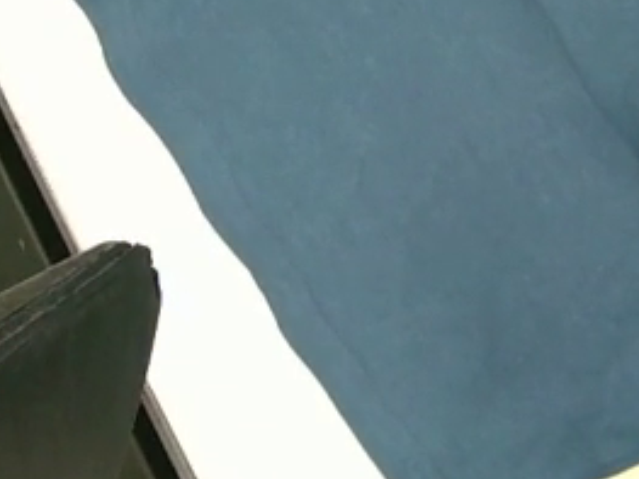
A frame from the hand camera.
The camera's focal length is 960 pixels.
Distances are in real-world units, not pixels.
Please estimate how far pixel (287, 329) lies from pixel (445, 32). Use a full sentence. Measured in 3D, the distance from pixel (287, 329) to pixel (445, 32) is 123 mm.
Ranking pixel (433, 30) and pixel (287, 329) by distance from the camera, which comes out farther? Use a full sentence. Of pixel (433, 30) and pixel (287, 329), the camera is farther from pixel (287, 329).
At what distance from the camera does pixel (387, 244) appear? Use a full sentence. Pixel (387, 244) has a depth from the camera of 326 mm.
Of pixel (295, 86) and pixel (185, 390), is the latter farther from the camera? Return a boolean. true
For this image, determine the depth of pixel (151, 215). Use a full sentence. The z-distance from the camera to pixel (151, 215) is 369 mm.
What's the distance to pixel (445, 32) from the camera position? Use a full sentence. The depth of pixel (445, 32) is 295 mm.
